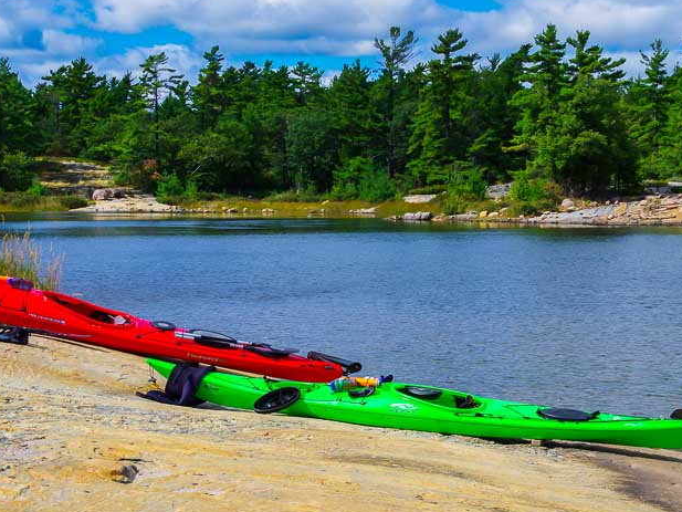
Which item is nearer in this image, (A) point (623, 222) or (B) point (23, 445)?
(B) point (23, 445)

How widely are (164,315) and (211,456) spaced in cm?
1383

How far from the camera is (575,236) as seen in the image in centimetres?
5173

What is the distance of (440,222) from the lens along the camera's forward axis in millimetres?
69372

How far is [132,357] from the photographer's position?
1365 centimetres

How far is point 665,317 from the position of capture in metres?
21.6

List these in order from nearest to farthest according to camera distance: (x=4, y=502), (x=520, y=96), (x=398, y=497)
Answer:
1. (x=4, y=502)
2. (x=398, y=497)
3. (x=520, y=96)

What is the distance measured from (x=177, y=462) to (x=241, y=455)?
887 mm

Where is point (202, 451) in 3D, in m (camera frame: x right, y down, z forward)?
(-1.22, 1.73, 7.79)

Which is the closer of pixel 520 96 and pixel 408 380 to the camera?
pixel 408 380

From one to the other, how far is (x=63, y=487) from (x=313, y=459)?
2709mm

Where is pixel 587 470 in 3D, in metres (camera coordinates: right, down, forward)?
(2.66, 2.32, 9.74)

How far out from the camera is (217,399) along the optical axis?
457 inches

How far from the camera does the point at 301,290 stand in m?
26.6

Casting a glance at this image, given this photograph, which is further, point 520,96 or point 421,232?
point 520,96

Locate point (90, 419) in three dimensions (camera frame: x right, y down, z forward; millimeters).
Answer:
(-2493, 1626, 8700)

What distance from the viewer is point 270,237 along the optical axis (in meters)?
51.2

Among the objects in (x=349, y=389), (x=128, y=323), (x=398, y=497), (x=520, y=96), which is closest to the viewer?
(x=398, y=497)

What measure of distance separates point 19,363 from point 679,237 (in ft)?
142

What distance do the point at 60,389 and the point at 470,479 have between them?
533 centimetres

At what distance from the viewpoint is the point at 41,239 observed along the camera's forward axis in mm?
45520

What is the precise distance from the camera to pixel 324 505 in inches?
253

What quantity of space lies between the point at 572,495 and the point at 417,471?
4.68ft
